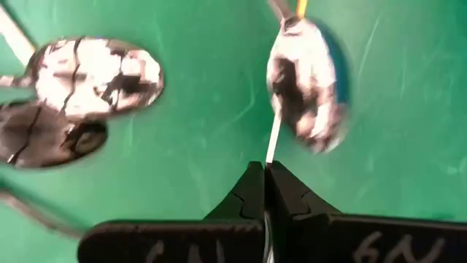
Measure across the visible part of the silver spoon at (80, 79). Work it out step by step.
Physical size: about 4.1 cm
Endpoints: (78, 37), (83, 117)
Apparent size = sqrt((83 - 78)^2 + (117 - 37)^2) = 80 px
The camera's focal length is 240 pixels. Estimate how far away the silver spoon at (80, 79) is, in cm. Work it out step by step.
Depth = focal length * physical size / apparent size = 240 * 4.1 / 80 = 12.3 cm
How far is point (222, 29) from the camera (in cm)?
12.4
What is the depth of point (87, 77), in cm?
12.1
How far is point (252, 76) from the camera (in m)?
0.128
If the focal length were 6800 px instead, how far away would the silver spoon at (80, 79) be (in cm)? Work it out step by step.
Depth = focal length * physical size / apparent size = 6800 * 4.1 / 80 = 348.5 cm
